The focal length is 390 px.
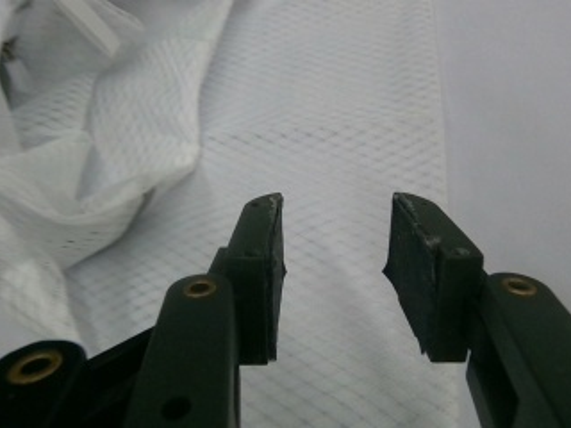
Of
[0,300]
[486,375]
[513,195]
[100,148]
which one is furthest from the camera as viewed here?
[100,148]

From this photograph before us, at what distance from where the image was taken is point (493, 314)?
6.5 cm

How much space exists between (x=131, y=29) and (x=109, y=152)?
0.373 feet

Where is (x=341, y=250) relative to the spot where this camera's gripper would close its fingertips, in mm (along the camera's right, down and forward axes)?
(8, 10, 62)

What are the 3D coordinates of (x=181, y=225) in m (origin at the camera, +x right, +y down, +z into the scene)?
(-0.052, 0.006, 0.202)

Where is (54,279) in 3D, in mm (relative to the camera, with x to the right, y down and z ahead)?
(-111, 31, 195)

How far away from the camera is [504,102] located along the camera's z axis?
0.192m

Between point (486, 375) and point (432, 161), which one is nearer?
point (486, 375)

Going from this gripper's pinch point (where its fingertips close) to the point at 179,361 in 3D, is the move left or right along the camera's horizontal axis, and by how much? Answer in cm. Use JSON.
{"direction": "left", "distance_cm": 3.2}

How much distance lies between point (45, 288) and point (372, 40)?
224 mm

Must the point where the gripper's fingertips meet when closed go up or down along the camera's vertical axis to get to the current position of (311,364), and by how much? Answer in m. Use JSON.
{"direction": "down", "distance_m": 0.053}

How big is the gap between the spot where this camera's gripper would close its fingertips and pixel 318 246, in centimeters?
6.7

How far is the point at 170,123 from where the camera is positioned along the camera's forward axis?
0.754ft

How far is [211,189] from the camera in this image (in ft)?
0.683

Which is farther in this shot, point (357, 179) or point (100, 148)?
point (100, 148)

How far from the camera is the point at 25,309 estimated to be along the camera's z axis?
0.628 feet

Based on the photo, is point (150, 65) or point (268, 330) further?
point (150, 65)

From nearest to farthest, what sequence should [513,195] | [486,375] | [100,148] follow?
1. [486,375]
2. [513,195]
3. [100,148]

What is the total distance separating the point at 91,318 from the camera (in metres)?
0.187

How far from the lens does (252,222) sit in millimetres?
89

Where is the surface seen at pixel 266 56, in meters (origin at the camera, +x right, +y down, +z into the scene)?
(-0.012, -0.102, 0.250)

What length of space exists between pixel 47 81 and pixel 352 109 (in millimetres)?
211

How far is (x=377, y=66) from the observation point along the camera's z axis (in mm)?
224

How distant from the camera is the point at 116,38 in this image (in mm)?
281

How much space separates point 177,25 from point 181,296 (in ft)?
0.856

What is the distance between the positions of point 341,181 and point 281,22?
13.9 centimetres

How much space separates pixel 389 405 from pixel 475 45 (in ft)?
0.649
